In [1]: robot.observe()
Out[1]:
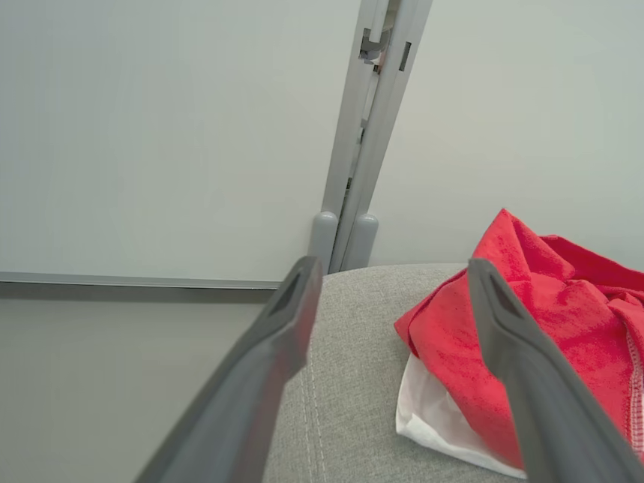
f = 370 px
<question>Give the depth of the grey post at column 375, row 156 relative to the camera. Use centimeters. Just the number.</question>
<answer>54.4</answer>
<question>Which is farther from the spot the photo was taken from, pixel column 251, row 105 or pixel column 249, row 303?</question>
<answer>pixel column 249, row 303</answer>
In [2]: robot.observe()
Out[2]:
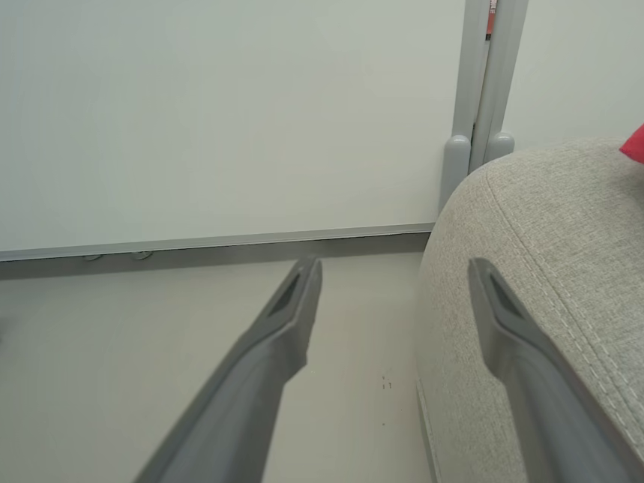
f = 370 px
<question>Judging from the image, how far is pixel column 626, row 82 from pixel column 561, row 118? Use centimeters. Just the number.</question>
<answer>10.0</answer>
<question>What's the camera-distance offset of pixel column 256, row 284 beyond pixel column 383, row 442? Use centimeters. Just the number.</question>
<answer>23.1</answer>
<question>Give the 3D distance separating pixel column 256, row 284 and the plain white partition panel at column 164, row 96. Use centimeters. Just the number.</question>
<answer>31.7</answer>
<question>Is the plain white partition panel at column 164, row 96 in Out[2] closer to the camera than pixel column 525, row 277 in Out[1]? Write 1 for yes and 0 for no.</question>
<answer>0</answer>
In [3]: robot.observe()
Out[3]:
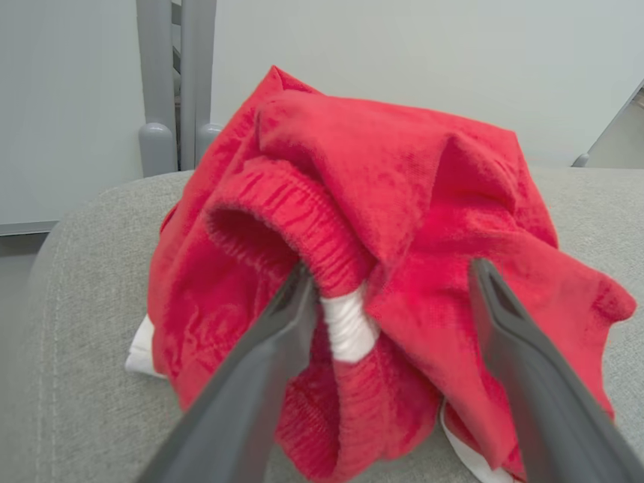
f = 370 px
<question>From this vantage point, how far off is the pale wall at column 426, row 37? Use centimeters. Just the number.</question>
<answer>53.4</answer>
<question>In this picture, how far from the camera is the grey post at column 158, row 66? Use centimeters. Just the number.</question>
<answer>46.6</answer>
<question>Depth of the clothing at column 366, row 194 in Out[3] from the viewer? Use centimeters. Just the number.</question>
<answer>9.7</answer>
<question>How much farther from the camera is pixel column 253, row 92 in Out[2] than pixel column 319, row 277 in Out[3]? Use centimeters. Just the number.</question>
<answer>40.3</answer>
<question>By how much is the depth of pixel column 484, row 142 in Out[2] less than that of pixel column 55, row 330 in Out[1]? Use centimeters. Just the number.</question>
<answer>9.6</answer>
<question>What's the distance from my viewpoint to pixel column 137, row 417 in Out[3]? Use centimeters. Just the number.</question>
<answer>16.6</answer>
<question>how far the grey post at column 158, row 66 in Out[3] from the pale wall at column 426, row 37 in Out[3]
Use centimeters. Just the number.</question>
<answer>37.2</answer>
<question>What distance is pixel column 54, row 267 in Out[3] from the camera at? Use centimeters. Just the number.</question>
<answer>23.6</answer>
